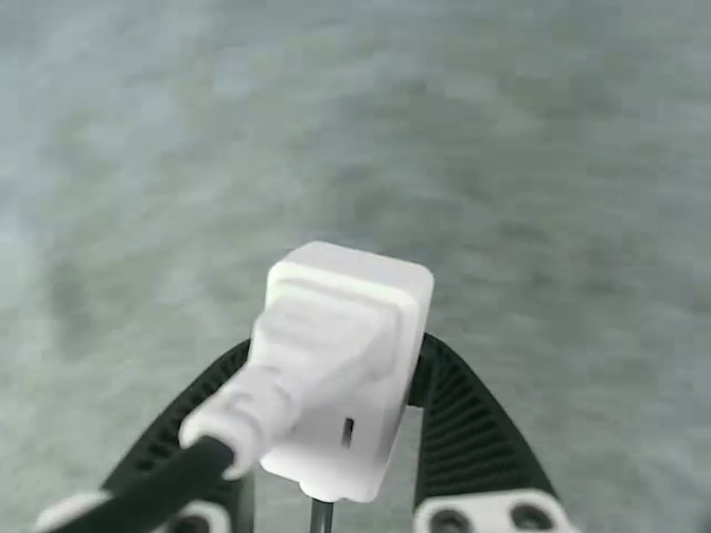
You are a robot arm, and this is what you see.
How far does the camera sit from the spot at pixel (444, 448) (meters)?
0.090
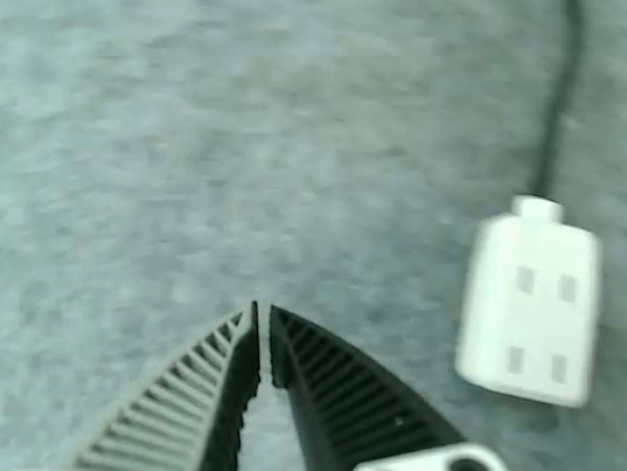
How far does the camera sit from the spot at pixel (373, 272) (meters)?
0.165
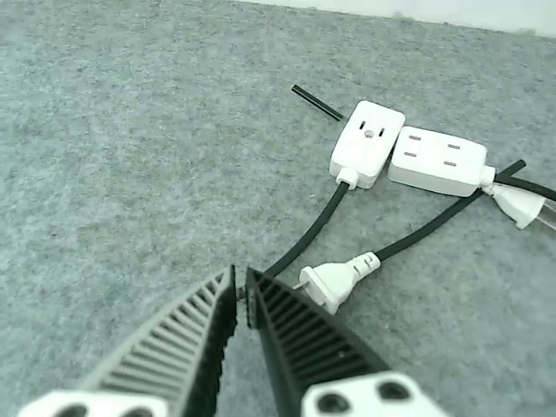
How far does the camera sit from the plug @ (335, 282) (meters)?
0.183
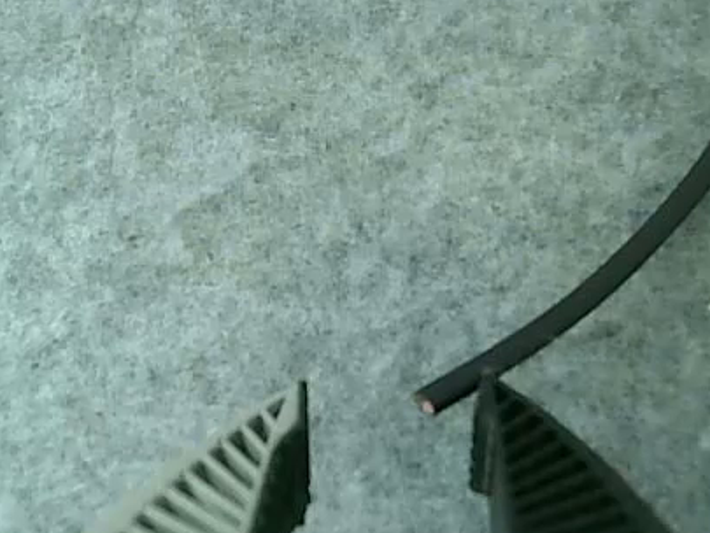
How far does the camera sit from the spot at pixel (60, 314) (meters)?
0.181
